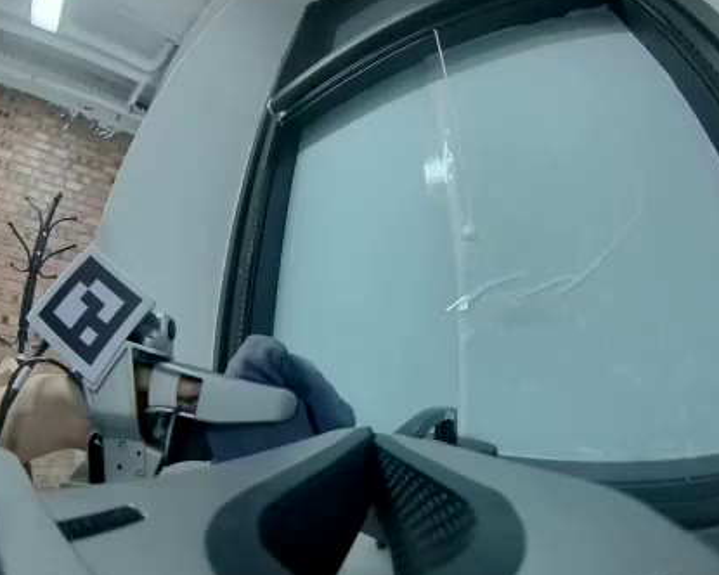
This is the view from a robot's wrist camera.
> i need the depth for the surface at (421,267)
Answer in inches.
14.5 in.
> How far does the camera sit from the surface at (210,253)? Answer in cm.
I'd say 52.8 cm.
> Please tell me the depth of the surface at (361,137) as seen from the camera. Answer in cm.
Depth: 51.3 cm.
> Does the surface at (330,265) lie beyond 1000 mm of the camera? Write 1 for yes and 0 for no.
0
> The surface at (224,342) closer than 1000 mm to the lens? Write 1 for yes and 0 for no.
1
